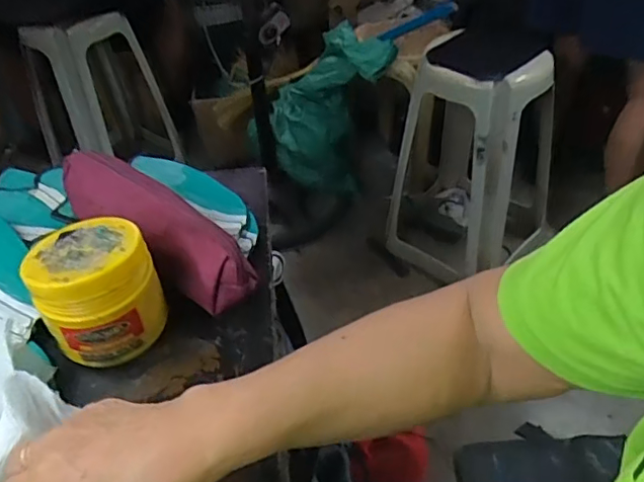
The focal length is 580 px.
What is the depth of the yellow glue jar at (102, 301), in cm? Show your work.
Endpoints: (67, 225), (130, 360)
Physical size ≈ 12.4 cm
Size in pixels = √((130 − 67)² + (360 − 225)²) = 149 px
Distance = focal length × physical size / size in pixels = 580 × 12.4 / 149 = 48.3 cm
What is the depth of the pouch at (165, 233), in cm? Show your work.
Endpoints: (64, 158), (250, 293)
Physical size ≈ 21.4 cm
Size in pixels = √((250 − 64)² + (293 − 158)²) = 230 px
Distance = focal length × physical size / size in pixels = 580 × 21.4 / 230 = 54.0 cm
